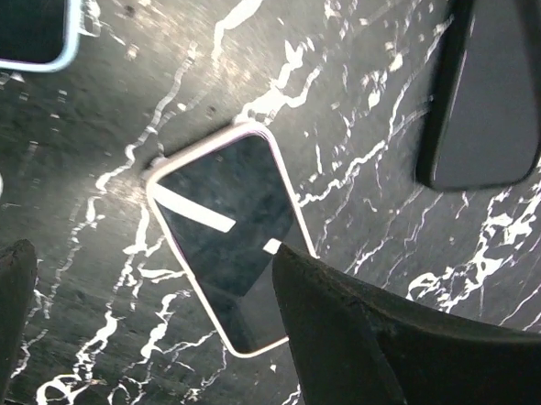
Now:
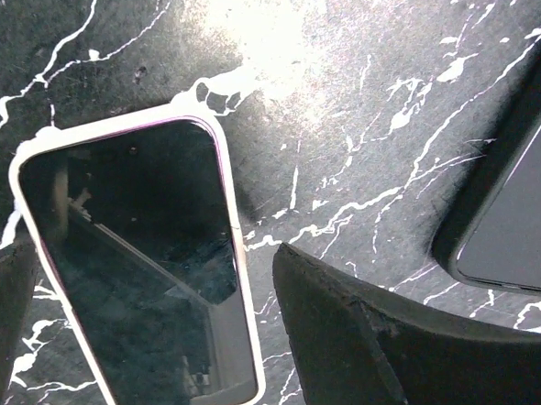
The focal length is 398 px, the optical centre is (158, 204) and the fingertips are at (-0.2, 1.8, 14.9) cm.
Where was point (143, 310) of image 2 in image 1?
[241, 265]
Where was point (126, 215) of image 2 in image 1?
[221, 200]
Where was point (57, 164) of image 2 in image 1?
[172, 181]
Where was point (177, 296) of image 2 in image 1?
[262, 249]
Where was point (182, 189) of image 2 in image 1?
[253, 176]
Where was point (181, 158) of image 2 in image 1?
[249, 157]
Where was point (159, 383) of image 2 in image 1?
[259, 319]
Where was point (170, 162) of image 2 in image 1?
[242, 161]
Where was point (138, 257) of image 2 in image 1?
[233, 228]
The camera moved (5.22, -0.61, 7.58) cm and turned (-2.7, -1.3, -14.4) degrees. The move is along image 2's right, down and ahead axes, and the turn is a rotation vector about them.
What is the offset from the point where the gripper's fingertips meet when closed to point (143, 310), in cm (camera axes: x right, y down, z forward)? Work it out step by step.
In image 1: (241, 265)
Lens distortion: small
With the camera's turn undone = (241, 265) rotated by (2.7, 1.3, 14.4) degrees = (234, 266)
Disparity in x = 234 − 143 = 91 px
Pixels from centre = 234 − 158 = 76 px
Depth = (focal length × move right − pixels from centre × move ahead) ÷ disparity = (398 × 5.22 − 76 × 7.58) ÷ 91 = (2077.56 − 576.08) ÷ 91 = 1501.48 ÷ 91 = 16.5 cm
Right of the camera = (x − centre x) × depth ÷ focal length = (143 − 158) × 16.5 ÷ 398 = -0.6 cm
Down from the camera = (y − centre y) × depth ÷ focal length = (310 − 204) × 16.5 ÷ 398 = 4.4 cm
From the fingertips = (right, down, depth) − fingertips = (-0.6, 4.4, 16.5) − (-0.2, 1.8, 14.9) = (-0.4, 2.6, 1.6) cm
If I closed now, would that point be between the fingertips? no
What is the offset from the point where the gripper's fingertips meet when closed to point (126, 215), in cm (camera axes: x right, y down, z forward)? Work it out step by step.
In image 1: (221, 200)
Lens distortion: small
With the camera's turn undone = (221, 200) rotated by (2.7, 1.3, 14.4) degrees = (232, 198)
Disparity in x = 232 − 126 = 106 px
Pixels from centre = 232 − 158 = 74 px
Depth = (focal length × move right − pixels from centre × move ahead) ÷ disparity = (398 × 5.22 − 74 × 7.58) ÷ 106 = (2077.56 − 560.92) ÷ 106 = 1516.64 ÷ 106 = 14.3 cm
Right of the camera = (x − centre x) × depth ÷ focal length = (126 − 158) × 14.3 ÷ 398 = -1.1 cm
Down from the camera = (y − centre y) × depth ÷ focal length = (215 − 204) × 14.3 ÷ 398 = 0.4 cm
From the fingertips = (right, down, depth) − fingertips = (-1.1, 0.4, 14.3) − (-0.2, 1.8, 14.9) = (-0.9, -1.4, -0.6) cm
If I closed now, would that point be between the fingertips? maybe
